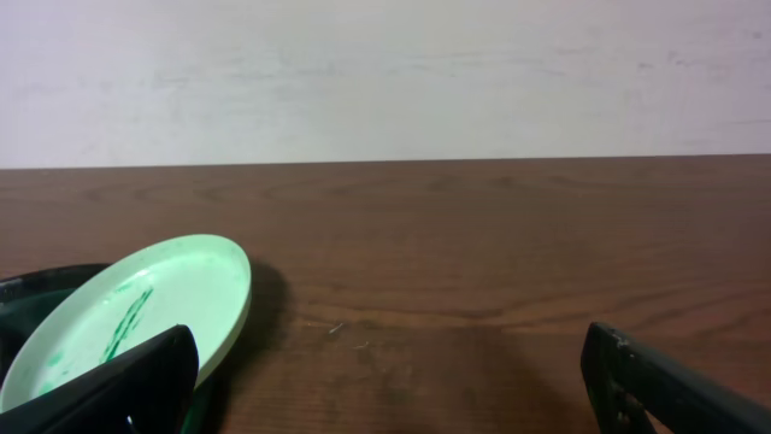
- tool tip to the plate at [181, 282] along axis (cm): 22.1
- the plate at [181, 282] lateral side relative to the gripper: left
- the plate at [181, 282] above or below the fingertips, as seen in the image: above
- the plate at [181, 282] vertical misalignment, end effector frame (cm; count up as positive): -12.9
